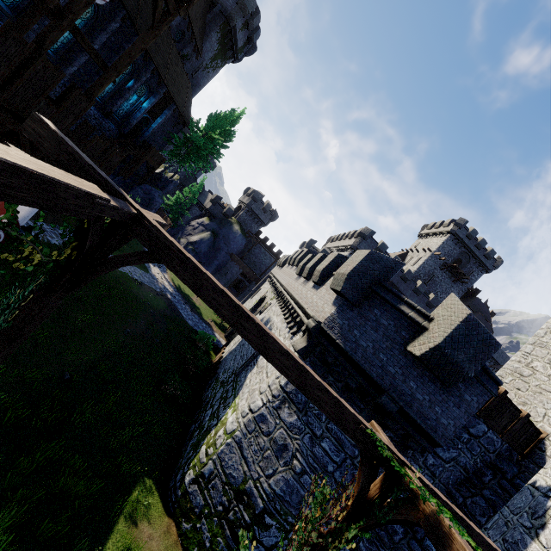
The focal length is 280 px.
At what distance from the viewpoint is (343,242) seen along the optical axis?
49.9m

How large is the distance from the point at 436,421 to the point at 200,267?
8.21 m

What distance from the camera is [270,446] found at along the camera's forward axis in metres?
9.23

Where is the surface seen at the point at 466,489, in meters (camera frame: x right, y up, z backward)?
(6.30, -7.07, -9.10)

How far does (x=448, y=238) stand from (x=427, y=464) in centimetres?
4962

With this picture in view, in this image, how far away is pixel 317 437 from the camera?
8.71 meters

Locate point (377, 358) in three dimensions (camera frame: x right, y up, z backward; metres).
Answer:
(3.14, -2.56, -8.48)

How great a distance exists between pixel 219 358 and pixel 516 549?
18.3 meters

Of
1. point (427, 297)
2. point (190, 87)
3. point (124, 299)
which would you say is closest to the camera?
point (124, 299)

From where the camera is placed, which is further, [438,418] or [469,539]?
[438,418]

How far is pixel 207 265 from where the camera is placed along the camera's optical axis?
154ft

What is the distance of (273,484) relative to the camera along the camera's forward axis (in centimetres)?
869

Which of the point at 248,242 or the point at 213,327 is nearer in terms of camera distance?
the point at 213,327

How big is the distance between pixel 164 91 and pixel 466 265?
5358 centimetres

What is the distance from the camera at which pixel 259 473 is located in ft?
29.6

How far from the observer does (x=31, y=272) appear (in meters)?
10.9

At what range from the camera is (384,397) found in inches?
308

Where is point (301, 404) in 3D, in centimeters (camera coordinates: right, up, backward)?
(89, -438, -938)

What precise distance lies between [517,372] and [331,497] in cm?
941

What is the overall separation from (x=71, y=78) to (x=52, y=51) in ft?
6.75

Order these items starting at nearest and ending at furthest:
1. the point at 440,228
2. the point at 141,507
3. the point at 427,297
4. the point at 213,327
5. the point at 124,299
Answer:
the point at 141,507 → the point at 124,299 → the point at 213,327 → the point at 427,297 → the point at 440,228

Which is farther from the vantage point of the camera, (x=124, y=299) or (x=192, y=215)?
(x=192, y=215)

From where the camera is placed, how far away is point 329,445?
8.51m
